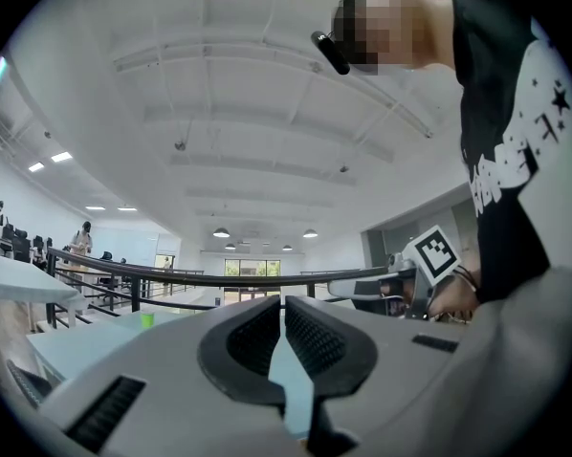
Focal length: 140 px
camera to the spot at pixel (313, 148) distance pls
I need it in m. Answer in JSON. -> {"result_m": 3.336}
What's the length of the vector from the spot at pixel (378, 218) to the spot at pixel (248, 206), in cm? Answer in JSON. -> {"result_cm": 483.0}
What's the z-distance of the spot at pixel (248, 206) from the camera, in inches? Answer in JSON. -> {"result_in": 231.4}
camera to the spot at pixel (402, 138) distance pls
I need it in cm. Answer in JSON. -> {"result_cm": 259.6}
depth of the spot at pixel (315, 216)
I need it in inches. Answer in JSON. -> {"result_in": 274.8}
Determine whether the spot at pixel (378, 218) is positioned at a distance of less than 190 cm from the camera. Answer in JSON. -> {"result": false}
